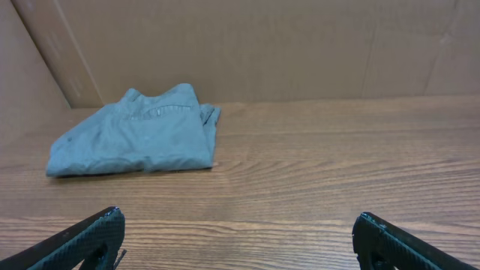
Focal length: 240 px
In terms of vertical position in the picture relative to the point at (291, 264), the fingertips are further up.
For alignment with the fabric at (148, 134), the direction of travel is left.
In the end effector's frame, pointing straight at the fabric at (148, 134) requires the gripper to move down.
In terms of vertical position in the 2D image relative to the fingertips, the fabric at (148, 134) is further up.
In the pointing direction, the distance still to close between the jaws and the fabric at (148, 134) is 32.2 centimetres.
